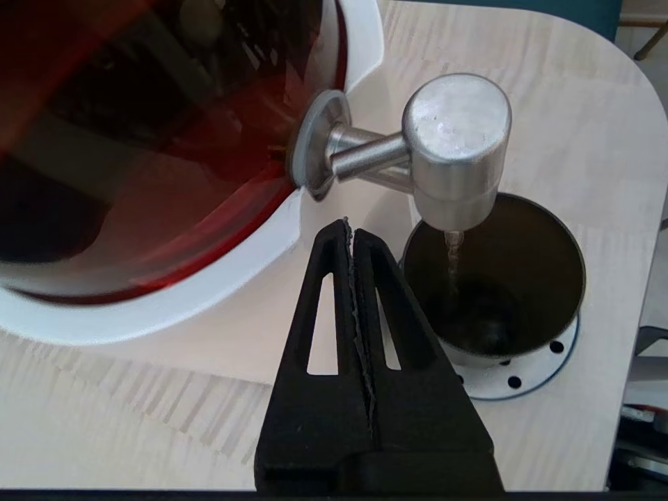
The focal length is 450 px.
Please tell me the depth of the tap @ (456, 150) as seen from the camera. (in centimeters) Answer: roughly 10.5 cm
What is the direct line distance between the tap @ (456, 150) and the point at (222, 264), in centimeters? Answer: roughly 7.8 cm
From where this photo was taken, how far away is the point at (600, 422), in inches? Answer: roughly 12.3 in
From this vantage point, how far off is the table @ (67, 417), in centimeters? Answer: roughly 39.9 cm
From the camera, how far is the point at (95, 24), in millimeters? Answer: roughly 92 mm
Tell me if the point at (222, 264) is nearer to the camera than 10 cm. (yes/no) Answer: no
